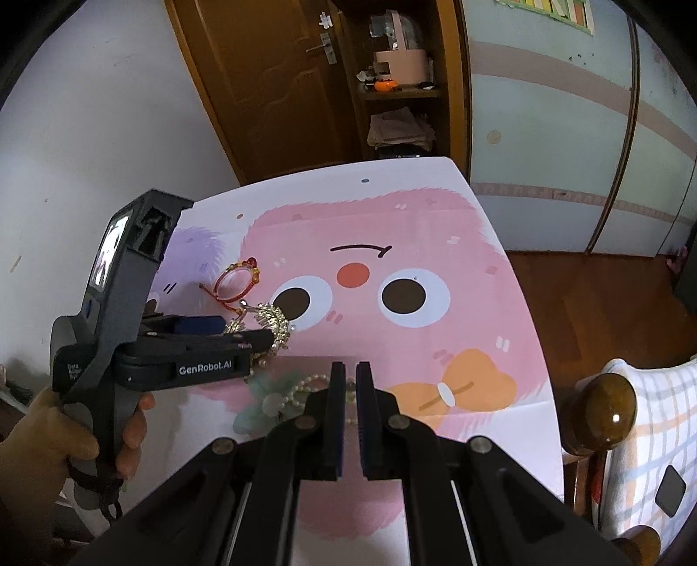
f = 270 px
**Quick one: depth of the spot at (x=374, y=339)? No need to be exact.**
roughly 23 cm

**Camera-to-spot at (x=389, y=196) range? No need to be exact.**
roughly 35 cm

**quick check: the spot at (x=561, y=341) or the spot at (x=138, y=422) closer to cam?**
the spot at (x=138, y=422)

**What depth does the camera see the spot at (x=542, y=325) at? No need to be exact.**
roughly 89 cm

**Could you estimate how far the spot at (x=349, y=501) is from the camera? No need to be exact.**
roughly 15 cm

